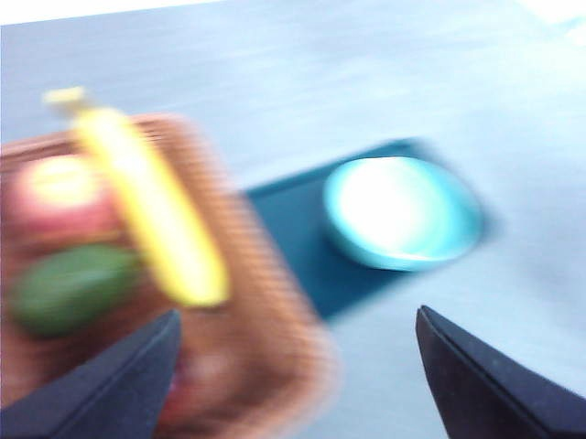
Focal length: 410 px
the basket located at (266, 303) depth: 307 millimeters.
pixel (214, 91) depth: 521 millimeters.
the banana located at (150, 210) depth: 332 millimeters.
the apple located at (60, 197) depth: 298 millimeters.
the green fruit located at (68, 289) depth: 276 millimeters.
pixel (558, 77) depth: 728 millimeters.
